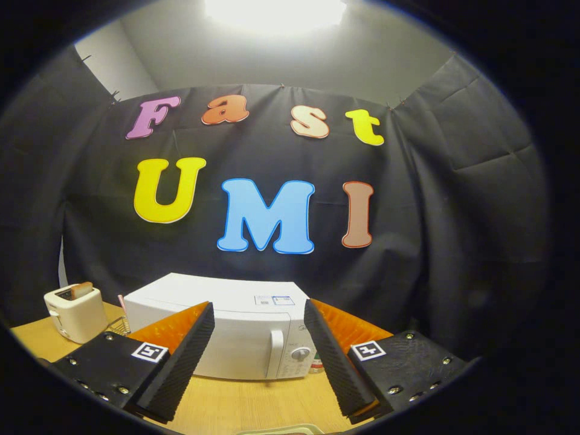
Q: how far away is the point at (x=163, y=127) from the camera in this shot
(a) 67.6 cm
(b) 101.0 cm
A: a
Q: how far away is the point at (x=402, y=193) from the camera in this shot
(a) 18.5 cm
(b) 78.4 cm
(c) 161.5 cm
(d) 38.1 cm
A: b
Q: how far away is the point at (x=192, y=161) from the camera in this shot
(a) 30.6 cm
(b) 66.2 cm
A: b
